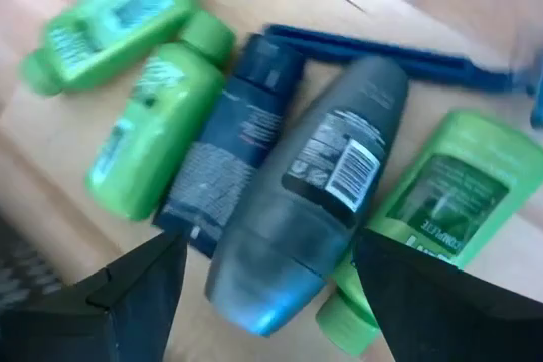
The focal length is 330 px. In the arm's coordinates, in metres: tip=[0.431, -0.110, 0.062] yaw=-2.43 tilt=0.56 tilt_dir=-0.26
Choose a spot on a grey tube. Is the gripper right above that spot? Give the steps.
Grey tube: at (319, 191)
Where the gripper would land: (272, 241)
Error right in the image: about 0.016 m
Error up in the image: about 0.017 m
Image right, in the arm's axes = (cos(yaw), sin(yaw)) = (cos(-2.43), sin(-2.43)) = (-0.757, -0.653)
Image up, in the arm's axes = (-sin(yaw), cos(yaw)) = (0.653, -0.757)
Move = error right * image right + error up * image up = 0.016 * (-0.757, -0.653) + 0.017 * (0.653, -0.757) = (-0.001, -0.023) m
New position = tip + move = (0.431, -0.110) + (-0.001, -0.023) = (0.430, -0.133) m
Distance to move = sqrt((-0.001)^2 + (-0.023)^2) = 0.023 m
Lined up (within 0.02 m)? 0.023 >= 0.02, so no
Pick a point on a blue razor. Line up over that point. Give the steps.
Blue razor: at (411, 64)
Where the gripper would land: (272, 241)
Error right in the image: about 0.052 m
Error up in the image: about 0.070 m
Image right, in the arm's axes = (cos(yaw), sin(yaw)) = (cos(-2.43), sin(-2.43)) = (-0.757, -0.653)
Image up, in the arm's axes = (-sin(yaw), cos(yaw)) = (0.653, -0.757)
Move = error right * image right + error up * image up = 0.052 * (-0.757, -0.653) + 0.070 * (0.653, -0.757) = (0.006, -0.087) m
New position = tip + move = (0.431, -0.110) + (0.006, -0.087) = (0.437, -0.197) m
Distance to move = sqrt(0.006^2 + (-0.087)^2) = 0.087 m
Lined up already (within 0.02 m)? 0.087 >= 0.02, so no
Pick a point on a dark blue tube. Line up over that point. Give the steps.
Dark blue tube: at (238, 131)
Where the gripper would land: (272, 241)
Error right in the image: about -0.018 m
Error up in the image: about 0.045 m
Image right, in the arm's axes = (cos(yaw), sin(yaw)) = (cos(-2.43), sin(-2.43)) = (-0.757, -0.653)
Image up, in the arm's axes = (-sin(yaw), cos(yaw)) = (0.653, -0.757)
Move = error right * image right + error up * image up = -0.018 * (-0.757, -0.653) + 0.045 * (0.653, -0.757) = (0.043, -0.022) m
New position = tip + move = (0.431, -0.110) + (0.043, -0.022) = (0.474, -0.132) m
Distance to move = sqrt(0.043^2 + (-0.022)^2) = 0.048 m
Lined up already (within 0.02 m)? 0.048 >= 0.02, so no
